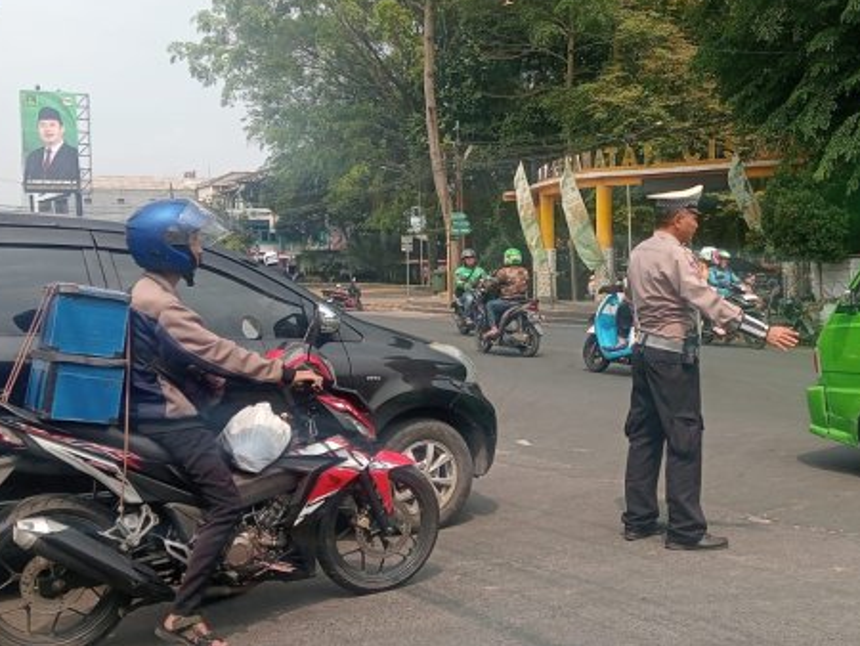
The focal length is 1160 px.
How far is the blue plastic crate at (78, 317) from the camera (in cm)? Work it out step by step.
Endpoints: (40, 325), (128, 325)
Physical span ≈ 35.4 cm
Apparent span = 128 - 40 = 88 px
Depth = focal length · physical span / apparent span = 1160 · 35.4 / 88 = 466.6 cm
